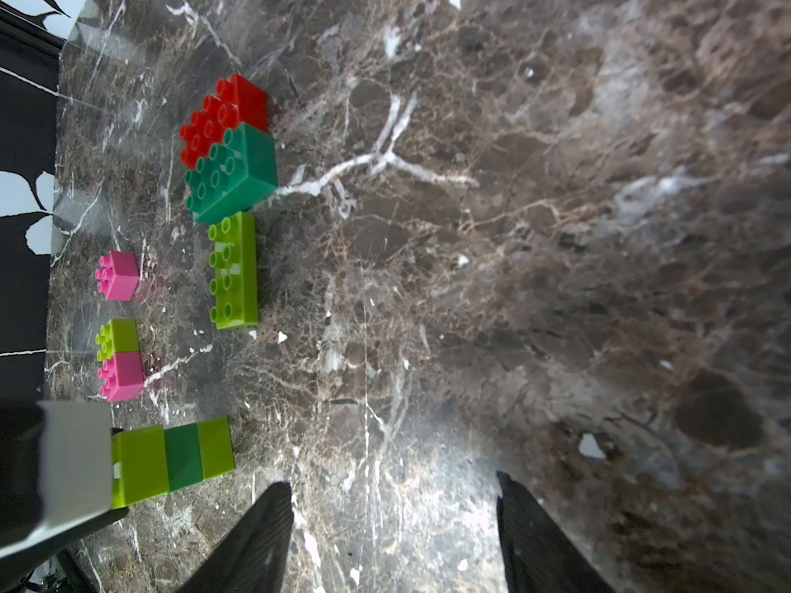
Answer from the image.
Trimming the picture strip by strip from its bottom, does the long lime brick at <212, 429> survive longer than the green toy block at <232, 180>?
no

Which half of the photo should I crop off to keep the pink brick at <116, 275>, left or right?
right

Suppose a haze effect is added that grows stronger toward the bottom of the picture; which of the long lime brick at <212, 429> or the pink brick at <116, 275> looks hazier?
the long lime brick

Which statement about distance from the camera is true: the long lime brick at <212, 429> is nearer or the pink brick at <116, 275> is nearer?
the long lime brick is nearer

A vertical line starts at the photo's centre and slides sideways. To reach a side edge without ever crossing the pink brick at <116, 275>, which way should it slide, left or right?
right

